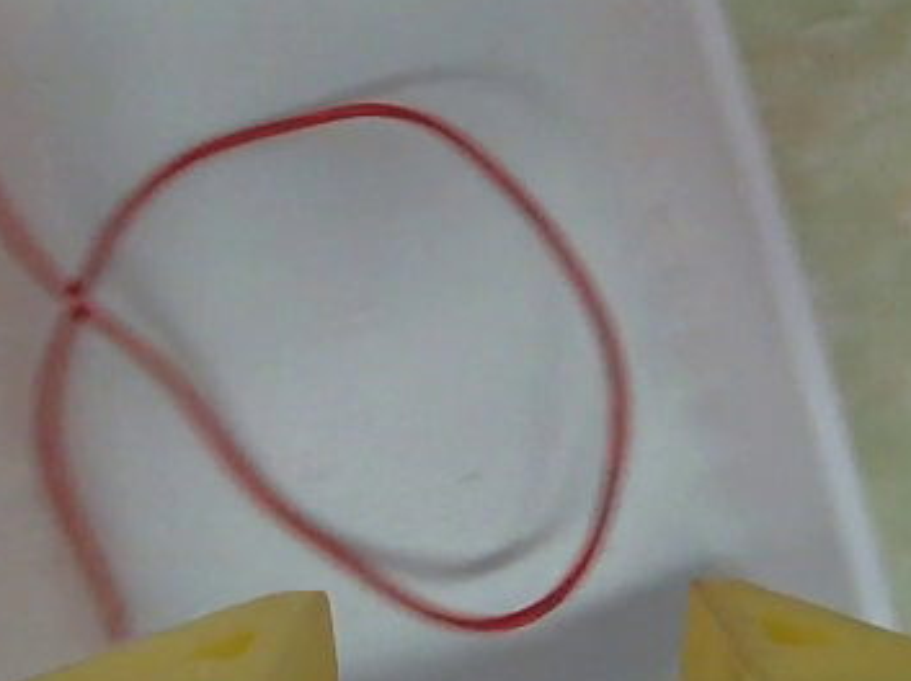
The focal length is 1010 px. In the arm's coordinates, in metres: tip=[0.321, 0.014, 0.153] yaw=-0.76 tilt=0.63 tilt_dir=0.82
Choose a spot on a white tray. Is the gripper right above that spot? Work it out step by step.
White tray: pixel (107, 9)
Spot straight below the gripper: (511, 521)
Error right in the image ≈ -0.097 m
Error up in the image ≈ 0.125 m
Image right, in the arm's axes = (cos(yaw), sin(yaw)) = (cos(-0.76), sin(-0.76)) = (0.725, -0.689)
Image up, in the arm's axes = (-sin(yaw), cos(yaw)) = (0.689, 0.725)
Move = error right × image right + error up × image up = -0.097 × (0.725, -0.689) + 0.125 × (0.689, 0.725) = (0.016, 0.157) m
New position = tip + move = (0.321, 0.014) + (0.016, 0.157) = (0.337, 0.171) m
Distance to move = √(0.016² + 0.157²) = 0.158 m
Lined up (within 0.02 m)? 0.158 ≥ 0.02, so no
